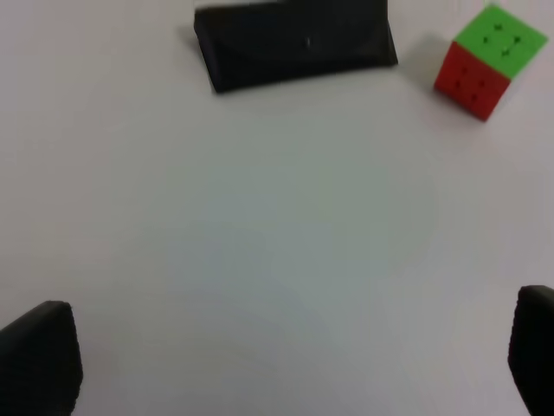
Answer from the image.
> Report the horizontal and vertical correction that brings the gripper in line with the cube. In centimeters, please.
14.3 centimetres to the right, 2.2 centimetres up
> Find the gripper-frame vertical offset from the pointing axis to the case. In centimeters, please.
2.6 centimetres up
